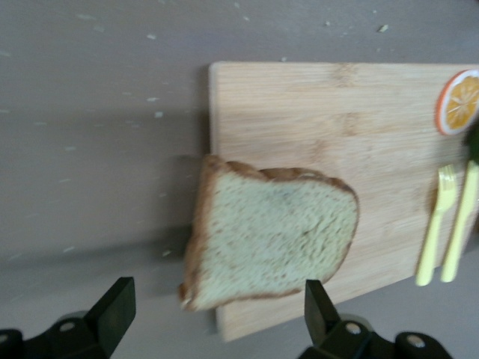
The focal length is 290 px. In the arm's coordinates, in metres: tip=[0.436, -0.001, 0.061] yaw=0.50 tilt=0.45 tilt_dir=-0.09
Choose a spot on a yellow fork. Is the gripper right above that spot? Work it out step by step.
Yellow fork: pixel (447, 187)
Spot straight below the gripper: (203, 250)
Gap right in the picture ≈ 0.257 m
Gap up in the picture ≈ 0.002 m
Picture right, in the arm's axes = (cos(yaw), sin(yaw)) = (cos(0.50), sin(0.50)) = (0.878, 0.479)
Picture up, in the arm's axes = (-sin(yaw), cos(yaw)) = (-0.479, 0.878)
Move = gap right · picture right + gap up · picture up = 0.257 · (0.878, 0.479) + 0.002 · (-0.479, 0.878) = (0.225, 0.125) m
New position = tip + move = (0.436, -0.001) + (0.225, 0.125) = (0.661, 0.124) m
Length of the move = √(0.225² + 0.125²) = 0.257 m
Lined up (within 0.02 m)? 0.257 ≥ 0.02, so no
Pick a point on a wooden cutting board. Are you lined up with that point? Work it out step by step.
Wooden cutting board: pixel (355, 123)
Spot straight below the gripper: (203, 250)
Gap right in the picture ≈ 0.133 m
Gap up in the picture ≈ 0.074 m
Picture right, in the arm's axes = (cos(yaw), sin(yaw)) = (cos(0.50), sin(0.50)) = (0.878, 0.479)
Picture up, in the arm's axes = (-sin(yaw), cos(yaw)) = (-0.479, 0.878)
Move = gap right · picture right + gap up · picture up = 0.133 · (0.878, 0.479) + 0.074 · (-0.479, 0.878) = (0.081, 0.129) m
New position = tip + move = (0.436, -0.001) + (0.081, 0.129) = (0.517, 0.128) m
Length of the move = √(0.081² + 0.129²) = 0.152 m
Lined up (within 0.02 m)? 0.152 ≥ 0.02, so no
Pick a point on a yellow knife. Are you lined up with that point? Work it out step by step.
Yellow knife: pixel (447, 273)
Spot straight below the gripper: (203, 250)
Gap right in the picture ≈ 0.313 m
Gap up in the picture ≈ -0.128 m
Picture right, in the arm's axes = (cos(yaw), sin(yaw)) = (cos(0.50), sin(0.50)) = (0.878, 0.479)
Picture up, in the arm's axes = (-sin(yaw), cos(yaw)) = (-0.479, 0.878)
Move = gap right · picture right + gap up · picture up = 0.313 · (0.878, 0.479) + (-0.128) · (-0.479, 0.878) = (0.336, 0.038) m
New position = tip + move = (0.436, -0.001) + (0.336, 0.038) = (0.772, 0.037) m
Length of the move = √(0.336² + 0.038²) = 0.338 m
Lined up (within 0.02 m)? 0.338 ≥ 0.02, so no
